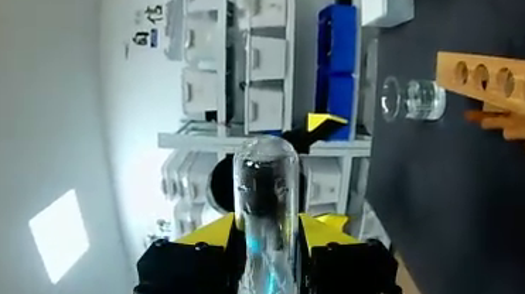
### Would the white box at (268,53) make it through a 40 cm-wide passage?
Yes.

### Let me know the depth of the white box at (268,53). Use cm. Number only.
174.2

